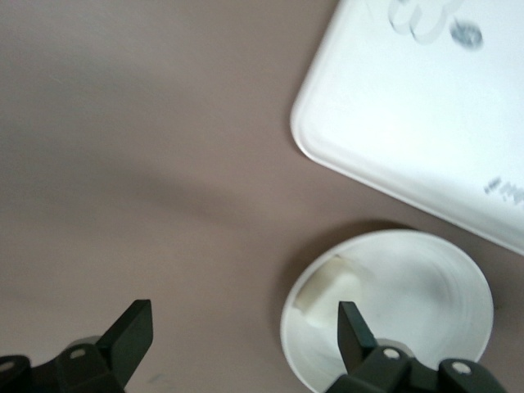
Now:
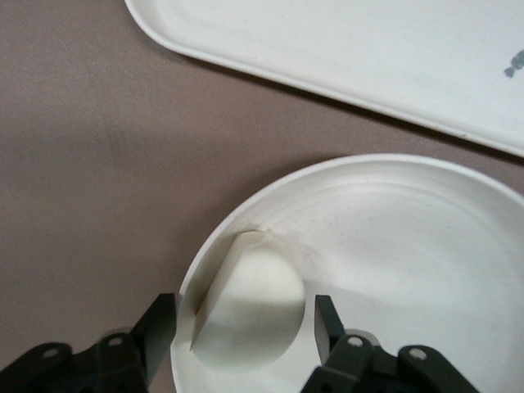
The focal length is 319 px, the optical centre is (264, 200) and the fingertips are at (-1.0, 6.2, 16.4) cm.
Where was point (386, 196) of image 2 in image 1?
[407, 250]
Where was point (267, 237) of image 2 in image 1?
[347, 266]
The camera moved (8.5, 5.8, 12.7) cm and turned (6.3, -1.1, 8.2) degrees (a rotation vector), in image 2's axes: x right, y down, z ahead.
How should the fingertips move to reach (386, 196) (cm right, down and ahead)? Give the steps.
In image 1: (407, 250)
Lens distortion: small
With the camera's turn undone = (407, 250) rotated by (-6.3, 1.1, -8.2) degrees = (426, 265)
Disparity in y = 265 - 196 = 69 px
Pixels from centre = 265 - 200 = 65 px
Depth = (focal length * move down - pixels from centre * move ahead) / disparity = (319 * 5.8 - 65 * 12.7) / 69 = (1850.2 - 825.5) / 69 = 1024.7 / 69 = 14.9 cm
Right of the camera = (x - centre x) * depth / focal length = (386 - 264) * 14.9 / 319 = 5.7 cm
Down from the camera = (y - centre y) * depth / focal length = (196 - 200) * 14.9 / 319 = -0.2 cm
Offset = (right, down, depth) - fingertips = (5.7, -0.2, 14.9) - (-1.0, 6.2, 16.4) = (6.7, -6.4, -1.5) cm
Would the fingertips close on that exact spot? no
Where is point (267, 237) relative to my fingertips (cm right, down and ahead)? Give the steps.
In image 1: (347, 266)
Lens distortion: small
With the camera's turn undone = (347, 266) rotated by (-6.3, 1.1, -8.2) degrees = (367, 290)
Disparity in x = 367 - 267 = 100 px
Pixels from centre = 367 - 264 = 103 px
Depth = (focal length * move right - pixels from centre * move ahead) / disparity = (319 * 8.5 - 103 * 12.7) / 100 = (2711.5 - 1308.1) / 100 = 1403.4 / 100 = 14.0 cm
Right of the camera = (x - centre x) * depth / focal length = (267 - 264) * 14.0 / 319 = 0.1 cm
Down from the camera = (y - centre y) * depth / focal length = (237 - 200) * 14.0 / 319 = 1.6 cm
Offset = (right, down, depth) - fingertips = (0.1, 1.6, 14.0) - (-1.0, 6.2, 16.4) = (1.1, -4.6, -2.4) cm
Would the fingertips close on that exact spot? no
